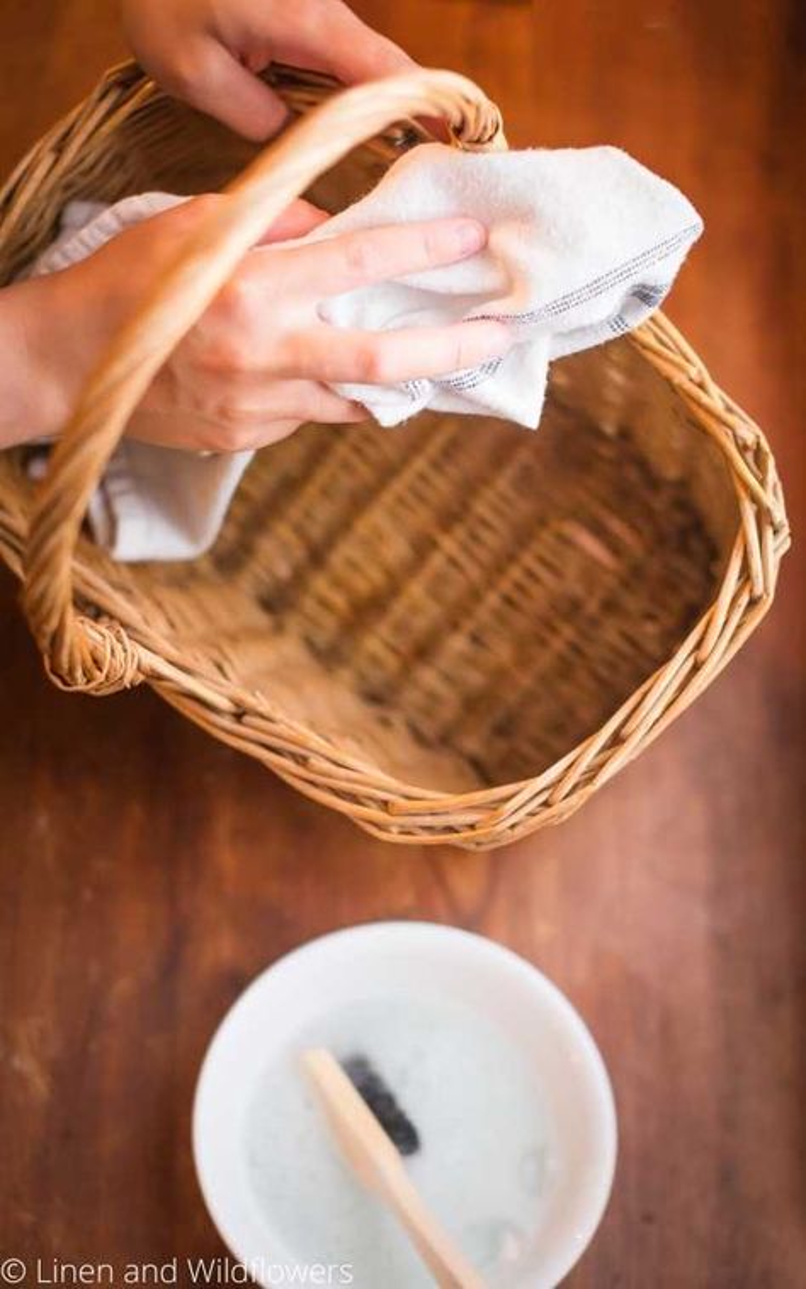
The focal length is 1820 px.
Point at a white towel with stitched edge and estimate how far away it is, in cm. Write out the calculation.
Location: (522, 276)
Edges: (94, 500), (675, 189)
Size in the image = √((675 - 94)² + (500 - 189)²) = 659 px
Physical size ≈ 19.6 cm
Distance from the camera = focal length · physical size / size in the image = 1820 · 19.6 / 659 = 54.1 cm
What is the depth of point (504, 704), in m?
0.662
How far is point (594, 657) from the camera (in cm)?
65.1
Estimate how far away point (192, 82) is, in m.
0.580
